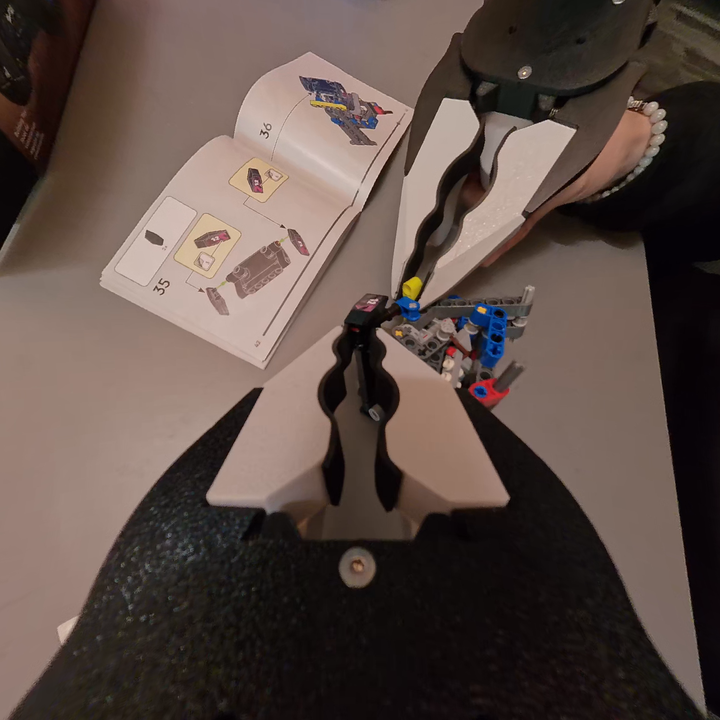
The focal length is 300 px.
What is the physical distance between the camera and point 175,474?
6.9 cm

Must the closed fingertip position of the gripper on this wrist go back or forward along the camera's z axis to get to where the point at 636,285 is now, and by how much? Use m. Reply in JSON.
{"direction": "forward", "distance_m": 0.109}

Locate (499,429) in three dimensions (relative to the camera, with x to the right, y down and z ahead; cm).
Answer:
(3.8, 1.9, 8.1)

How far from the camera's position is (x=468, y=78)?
0.149 m

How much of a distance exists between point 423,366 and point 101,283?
18.7cm

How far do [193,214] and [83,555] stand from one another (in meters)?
0.184

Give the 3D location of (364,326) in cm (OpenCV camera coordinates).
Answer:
(0.2, -1.5, 13.4)

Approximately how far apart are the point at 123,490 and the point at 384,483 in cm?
14.5

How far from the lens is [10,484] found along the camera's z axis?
139mm

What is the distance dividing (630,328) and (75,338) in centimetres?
38.1

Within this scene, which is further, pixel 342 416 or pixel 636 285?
pixel 636 285

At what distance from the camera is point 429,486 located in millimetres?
67

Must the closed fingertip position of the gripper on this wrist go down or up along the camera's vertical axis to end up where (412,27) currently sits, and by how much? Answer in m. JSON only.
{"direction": "up", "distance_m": 0.316}

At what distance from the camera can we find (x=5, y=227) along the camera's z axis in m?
0.163

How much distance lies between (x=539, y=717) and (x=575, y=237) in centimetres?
32.0

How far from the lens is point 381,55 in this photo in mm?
279

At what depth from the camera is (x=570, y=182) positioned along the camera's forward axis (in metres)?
0.135

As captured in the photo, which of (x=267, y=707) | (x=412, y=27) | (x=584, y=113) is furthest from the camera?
(x=412, y=27)

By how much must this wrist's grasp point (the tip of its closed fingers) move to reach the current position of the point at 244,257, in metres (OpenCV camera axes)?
(-0.070, -0.048, 0.031)

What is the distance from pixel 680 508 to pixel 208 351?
1.104 feet

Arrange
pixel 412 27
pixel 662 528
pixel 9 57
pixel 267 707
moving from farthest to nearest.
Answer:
pixel 412 27 > pixel 662 528 > pixel 9 57 > pixel 267 707

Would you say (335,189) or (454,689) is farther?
(335,189)

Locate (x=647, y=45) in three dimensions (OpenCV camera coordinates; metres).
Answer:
(1.928, -2.111, 2.026)

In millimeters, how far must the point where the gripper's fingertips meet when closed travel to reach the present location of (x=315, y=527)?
104

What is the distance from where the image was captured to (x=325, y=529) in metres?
0.160

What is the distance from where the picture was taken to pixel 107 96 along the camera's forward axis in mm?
207

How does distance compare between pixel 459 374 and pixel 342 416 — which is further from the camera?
pixel 342 416
